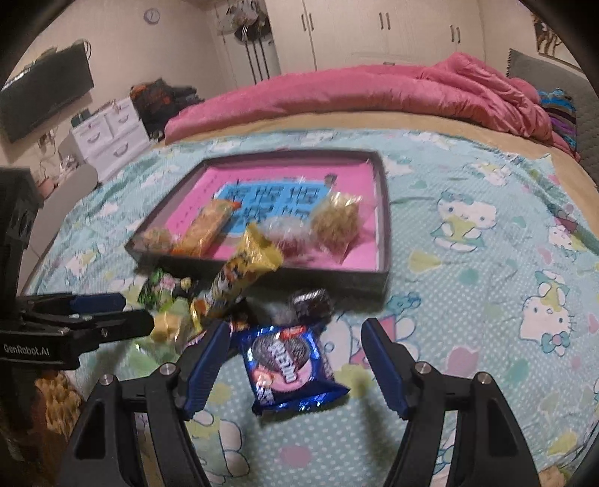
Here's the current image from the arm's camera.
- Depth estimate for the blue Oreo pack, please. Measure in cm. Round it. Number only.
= 14
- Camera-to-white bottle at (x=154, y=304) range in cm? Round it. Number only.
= White bottle not found.
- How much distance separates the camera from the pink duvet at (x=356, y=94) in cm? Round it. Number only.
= 51
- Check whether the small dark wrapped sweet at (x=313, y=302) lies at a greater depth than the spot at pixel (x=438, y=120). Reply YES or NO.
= NO.
